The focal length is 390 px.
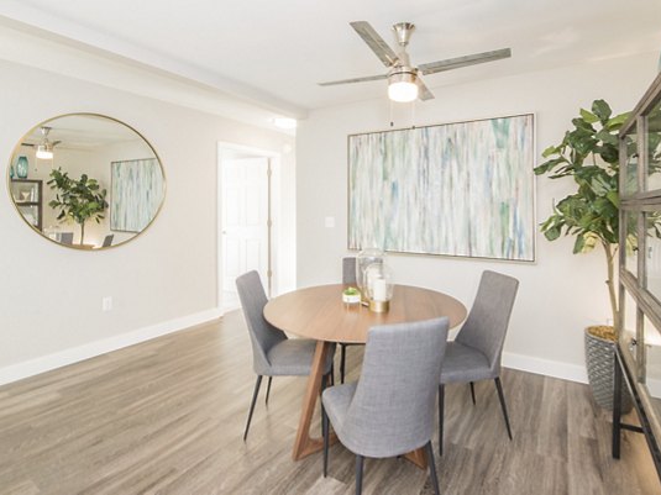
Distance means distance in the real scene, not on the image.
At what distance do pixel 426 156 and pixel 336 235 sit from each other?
1.24 m

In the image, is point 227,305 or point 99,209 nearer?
point 99,209

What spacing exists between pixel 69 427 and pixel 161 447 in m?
0.67

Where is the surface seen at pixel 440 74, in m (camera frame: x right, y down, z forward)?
(0.90, -1.42, 3.16)

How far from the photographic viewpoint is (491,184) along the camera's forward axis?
3.23 m

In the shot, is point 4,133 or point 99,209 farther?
point 99,209

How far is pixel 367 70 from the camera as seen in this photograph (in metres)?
3.09

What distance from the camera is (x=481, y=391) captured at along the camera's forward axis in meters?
2.79

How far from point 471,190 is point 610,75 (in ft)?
4.07

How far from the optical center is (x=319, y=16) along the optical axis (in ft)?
7.35

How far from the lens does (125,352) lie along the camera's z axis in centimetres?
358

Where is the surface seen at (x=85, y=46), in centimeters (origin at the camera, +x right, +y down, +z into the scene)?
(-155, -128, 245)

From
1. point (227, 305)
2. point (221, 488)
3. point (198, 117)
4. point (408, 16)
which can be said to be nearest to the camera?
point (221, 488)

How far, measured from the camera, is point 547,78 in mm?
3021

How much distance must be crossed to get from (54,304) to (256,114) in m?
2.86

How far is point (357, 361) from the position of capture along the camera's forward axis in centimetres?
334

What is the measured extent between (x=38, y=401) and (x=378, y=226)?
3025mm

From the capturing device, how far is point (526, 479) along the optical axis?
1.88m

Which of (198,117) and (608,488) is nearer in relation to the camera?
(608,488)

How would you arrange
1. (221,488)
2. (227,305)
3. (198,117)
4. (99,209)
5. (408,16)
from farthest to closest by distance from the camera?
(227,305)
(198,117)
(99,209)
(408,16)
(221,488)

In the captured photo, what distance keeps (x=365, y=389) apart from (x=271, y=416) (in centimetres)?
123

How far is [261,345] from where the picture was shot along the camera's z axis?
2.17 m

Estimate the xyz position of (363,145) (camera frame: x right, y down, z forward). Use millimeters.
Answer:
(335, -1030, 3874)
